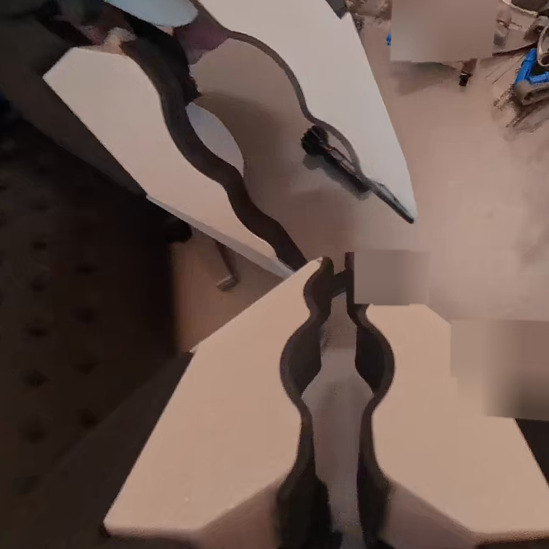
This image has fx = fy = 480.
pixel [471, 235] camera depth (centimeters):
19.1
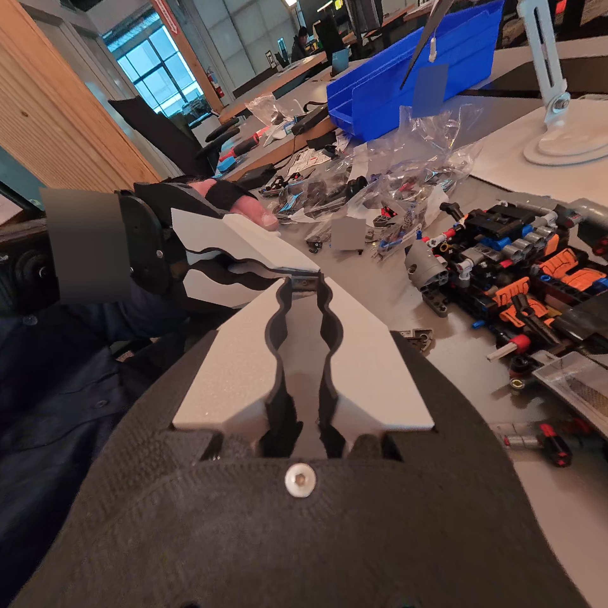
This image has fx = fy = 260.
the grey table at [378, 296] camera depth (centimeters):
26.7
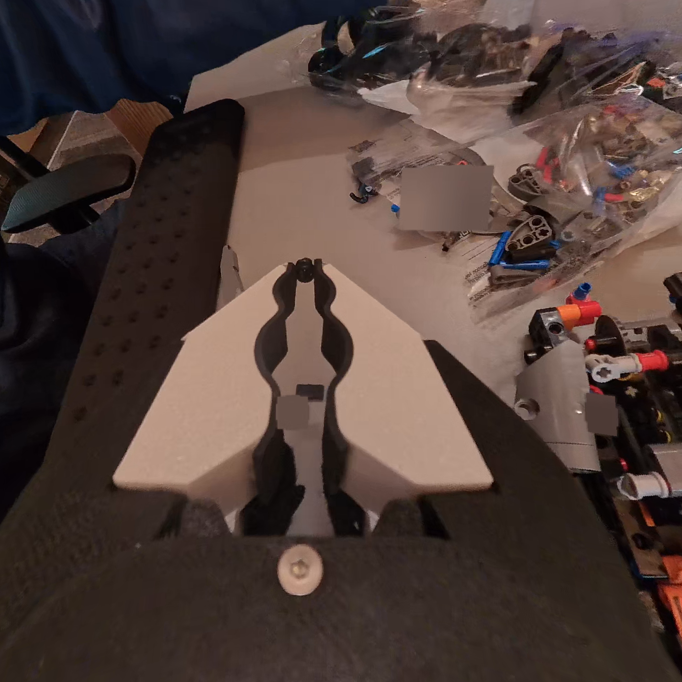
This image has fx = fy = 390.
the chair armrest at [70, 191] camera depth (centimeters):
51.3
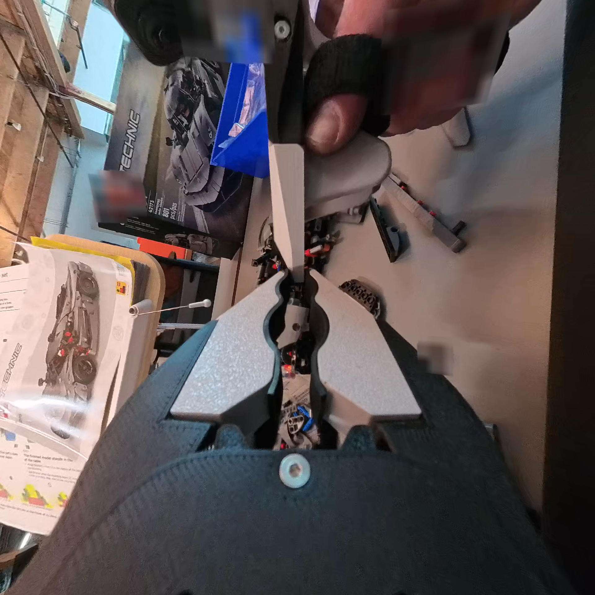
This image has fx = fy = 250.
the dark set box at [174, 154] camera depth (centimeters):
48.2
